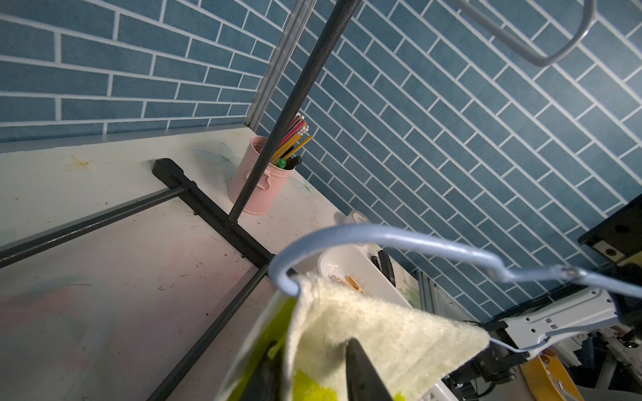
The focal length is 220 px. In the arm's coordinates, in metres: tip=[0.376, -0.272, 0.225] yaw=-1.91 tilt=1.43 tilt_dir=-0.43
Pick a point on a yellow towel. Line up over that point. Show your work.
Yellow towel: pixel (382, 333)
Going straight down, the gripper lands at: (314, 342)
Offset right in the picture ≈ 0.025 m
Offset up in the picture ≈ 0.004 m
Picture right, in the arm's axes = (cos(yaw), sin(yaw)) = (cos(-1.91), sin(-1.91)) = (-0.333, -0.943)
Picture up, in the arm's axes = (-sin(yaw), cos(yaw)) = (0.943, -0.333)
Move = offset right * picture right + offset up * picture up = 0.025 * (-0.333, -0.943) + 0.004 * (0.943, -0.333) = (-0.005, -0.025) m
New position = tip + move = (0.376, -0.272) + (-0.005, -0.025) = (0.371, -0.297) m
Distance to move = sqrt((-0.005)^2 + (-0.025)^2) = 0.025 m
Lined up before moving (within 0.02 m)? 0.025 >= 0.02, so no
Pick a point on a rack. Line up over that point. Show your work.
Rack: pixel (306, 79)
Going straight down, the gripper lands at: (314, 342)
Offset right in the picture ≈ -0.039 m
Offset up in the picture ≈ 0.254 m
Picture right, in the arm's axes = (cos(yaw), sin(yaw)) = (cos(-1.91), sin(-1.91)) = (-0.333, -0.943)
Picture up, in the arm's axes = (-sin(yaw), cos(yaw)) = (0.943, -0.333)
Move = offset right * picture right + offset up * picture up = -0.039 * (-0.333, -0.943) + 0.254 * (0.943, -0.333) = (0.253, -0.048) m
New position = tip + move = (0.376, -0.272) + (0.253, -0.048) = (0.629, -0.320) m
Distance to move = sqrt(0.253^2 + (-0.048)^2) = 0.258 m
Lined up before moving (within 0.02 m)? 0.258 >= 0.02, so no
